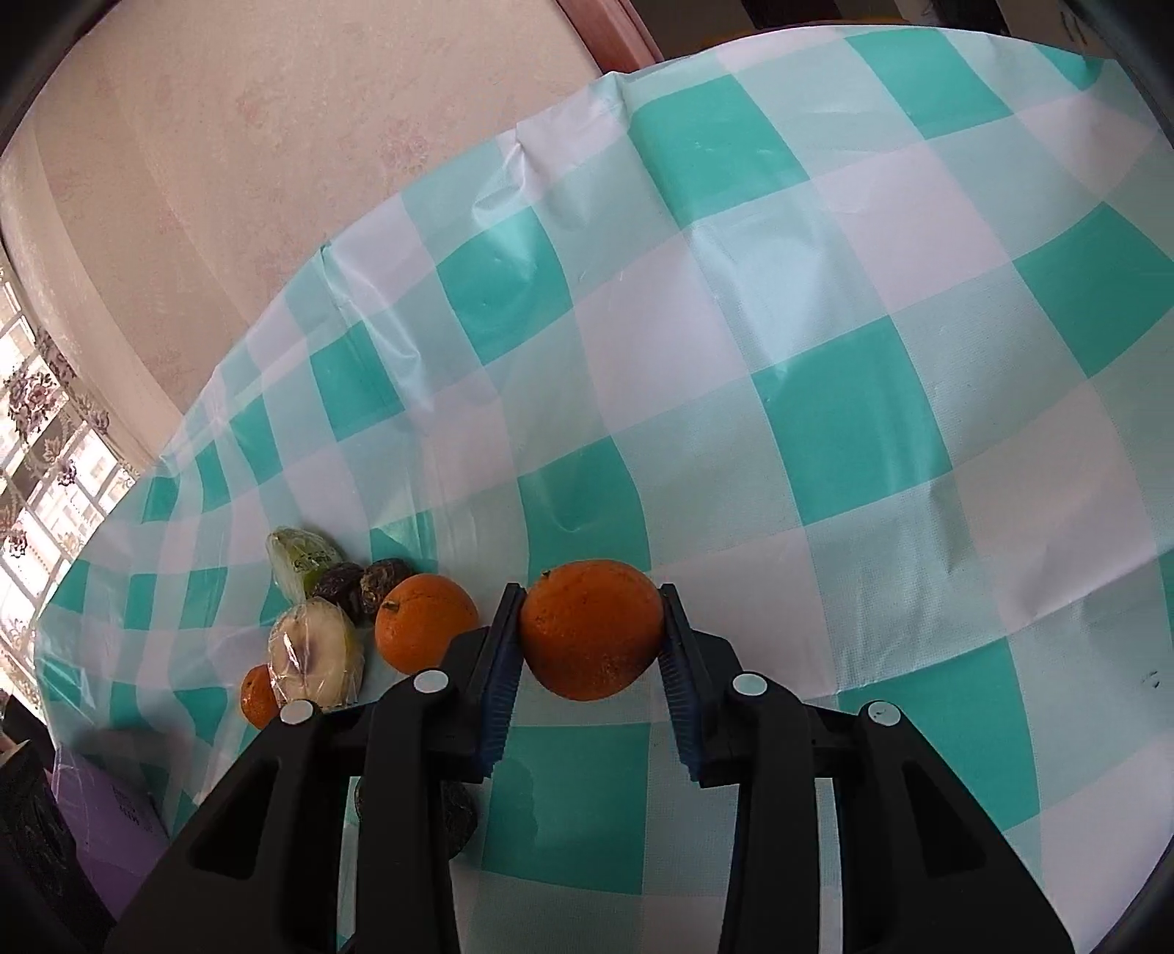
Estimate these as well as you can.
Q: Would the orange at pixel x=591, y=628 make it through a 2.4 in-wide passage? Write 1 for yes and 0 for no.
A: 1
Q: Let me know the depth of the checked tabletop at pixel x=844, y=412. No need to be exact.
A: 5 in
